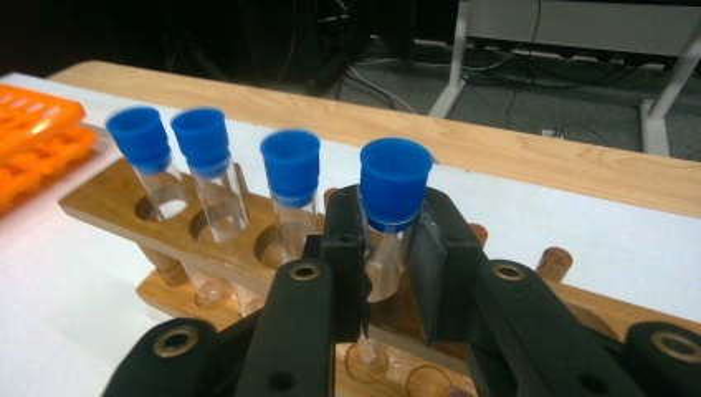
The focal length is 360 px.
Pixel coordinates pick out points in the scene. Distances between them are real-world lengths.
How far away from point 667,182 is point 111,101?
54.3 cm

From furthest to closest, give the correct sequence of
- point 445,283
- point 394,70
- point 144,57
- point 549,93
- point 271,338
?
1. point 394,70
2. point 549,93
3. point 144,57
4. point 445,283
5. point 271,338

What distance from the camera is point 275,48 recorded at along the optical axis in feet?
4.946

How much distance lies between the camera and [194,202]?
14.4 centimetres

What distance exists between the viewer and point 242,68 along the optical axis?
152.6 cm

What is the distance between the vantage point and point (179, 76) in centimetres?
49.0

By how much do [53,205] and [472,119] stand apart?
1429 mm

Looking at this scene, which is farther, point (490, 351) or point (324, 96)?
point (324, 96)

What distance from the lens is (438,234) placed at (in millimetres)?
76

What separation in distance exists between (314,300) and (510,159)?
0.298 meters

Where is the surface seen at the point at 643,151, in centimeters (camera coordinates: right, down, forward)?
(101.9, -16.1, 123.4)

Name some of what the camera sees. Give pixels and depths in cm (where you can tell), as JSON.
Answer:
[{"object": "end blue-capped clear glass tube", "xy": [394, 199]}, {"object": "brown wooden rack", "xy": [116, 205], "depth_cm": 14.6}]

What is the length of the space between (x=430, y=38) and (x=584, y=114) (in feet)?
3.120

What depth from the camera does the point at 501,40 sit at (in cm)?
182.0

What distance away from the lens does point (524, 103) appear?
1.526 m

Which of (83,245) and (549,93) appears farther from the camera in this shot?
(549,93)

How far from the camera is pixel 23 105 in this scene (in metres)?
0.307

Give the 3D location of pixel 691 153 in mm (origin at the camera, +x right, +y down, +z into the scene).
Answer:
(1177, -154, 1229)
